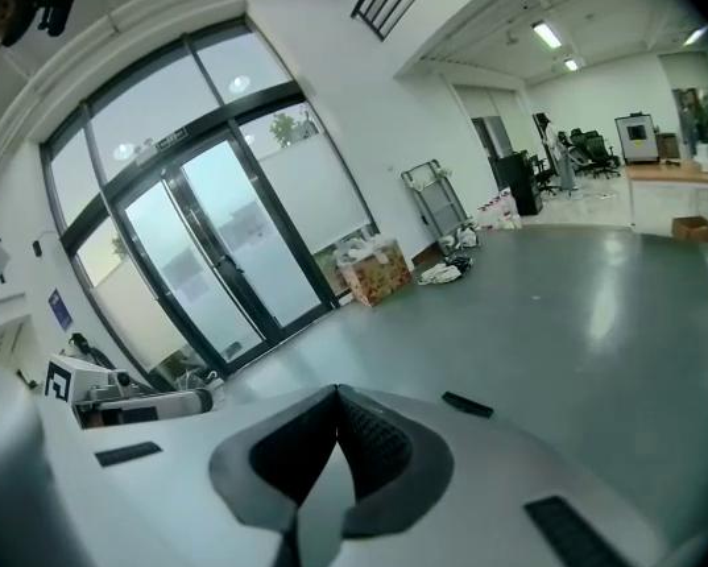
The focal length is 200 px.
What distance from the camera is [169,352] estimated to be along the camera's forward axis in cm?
169.8

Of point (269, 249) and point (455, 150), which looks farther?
point (455, 150)

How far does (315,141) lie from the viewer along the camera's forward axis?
2027mm

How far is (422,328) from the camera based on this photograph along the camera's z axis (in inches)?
55.03

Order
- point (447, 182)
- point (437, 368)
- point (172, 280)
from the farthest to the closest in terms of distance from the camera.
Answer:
point (447, 182)
point (172, 280)
point (437, 368)

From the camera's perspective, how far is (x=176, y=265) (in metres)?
1.634

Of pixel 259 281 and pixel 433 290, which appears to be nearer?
pixel 433 290

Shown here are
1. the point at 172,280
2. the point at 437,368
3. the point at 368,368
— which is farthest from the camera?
the point at 172,280

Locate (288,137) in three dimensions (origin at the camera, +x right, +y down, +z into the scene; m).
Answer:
(-0.720, -1.664, 1.906)

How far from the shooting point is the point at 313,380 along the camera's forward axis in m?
1.403

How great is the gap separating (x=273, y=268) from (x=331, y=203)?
0.994 metres

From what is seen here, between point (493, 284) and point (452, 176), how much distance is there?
1.842 meters

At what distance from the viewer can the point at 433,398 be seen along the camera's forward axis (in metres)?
0.884

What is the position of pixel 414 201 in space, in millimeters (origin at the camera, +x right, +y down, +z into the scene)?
(744, -1000, 2302)

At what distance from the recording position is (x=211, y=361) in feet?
6.144

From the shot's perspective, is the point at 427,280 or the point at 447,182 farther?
the point at 447,182

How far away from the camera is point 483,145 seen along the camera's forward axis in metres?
2.722

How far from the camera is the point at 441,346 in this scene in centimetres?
117.5

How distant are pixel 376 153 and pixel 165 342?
325.1 cm

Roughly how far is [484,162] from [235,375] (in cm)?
475.5

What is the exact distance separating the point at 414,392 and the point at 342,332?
99.7 cm

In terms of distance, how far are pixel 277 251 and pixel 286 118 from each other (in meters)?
1.589

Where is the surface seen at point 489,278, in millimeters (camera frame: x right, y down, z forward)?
(1142, -43, 1520)
